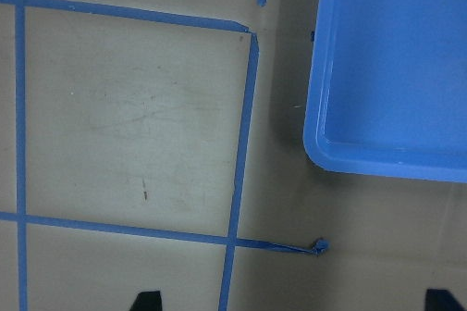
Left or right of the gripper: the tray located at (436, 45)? right
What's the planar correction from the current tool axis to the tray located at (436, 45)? 166 mm right; 124 mm up
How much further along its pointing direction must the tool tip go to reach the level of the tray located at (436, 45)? 292 mm
